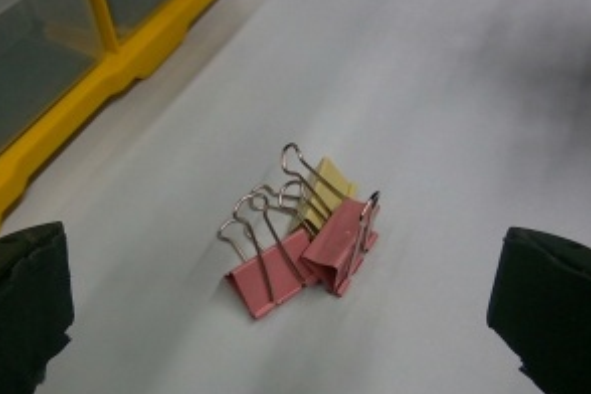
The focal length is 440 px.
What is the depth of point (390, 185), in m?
0.250
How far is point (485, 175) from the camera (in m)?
0.253
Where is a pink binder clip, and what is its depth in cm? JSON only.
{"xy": [346, 238], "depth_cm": 20.3}
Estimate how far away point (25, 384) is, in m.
0.074
